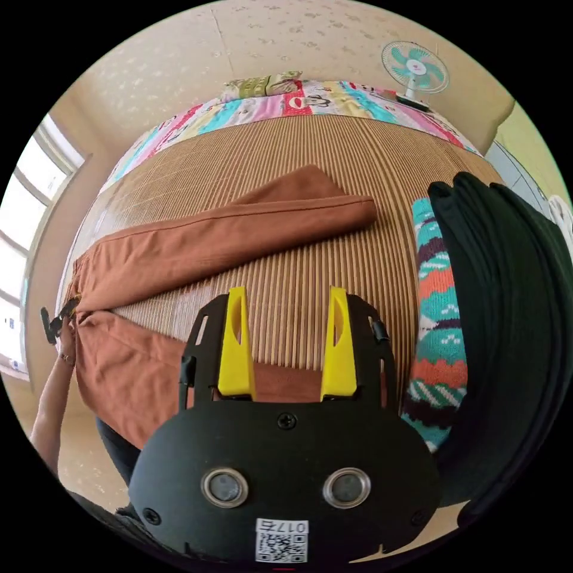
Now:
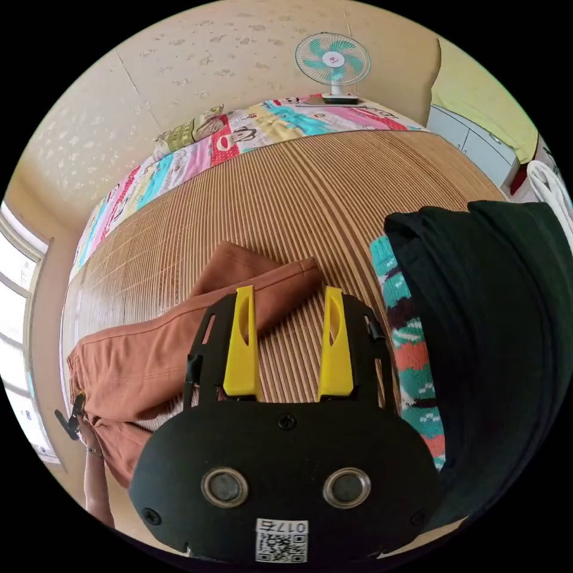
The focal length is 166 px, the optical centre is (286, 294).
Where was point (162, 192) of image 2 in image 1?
[228, 125]
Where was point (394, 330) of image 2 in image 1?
[423, 266]
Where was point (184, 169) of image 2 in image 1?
[253, 113]
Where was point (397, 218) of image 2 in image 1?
[439, 185]
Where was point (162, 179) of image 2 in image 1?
[228, 116]
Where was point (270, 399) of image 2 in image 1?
[295, 299]
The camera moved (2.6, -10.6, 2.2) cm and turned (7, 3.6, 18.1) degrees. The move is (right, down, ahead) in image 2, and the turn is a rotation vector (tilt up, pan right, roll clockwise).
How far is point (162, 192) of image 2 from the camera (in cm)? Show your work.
Same point in image 1: (228, 125)
Lens distortion: too large to triangulate
Depth by eye ≈ 43.0 cm
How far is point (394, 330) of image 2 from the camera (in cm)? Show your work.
Same point in image 1: (423, 266)
Lens distortion: too large to triangulate
Depth by eye ≈ 16.3 cm
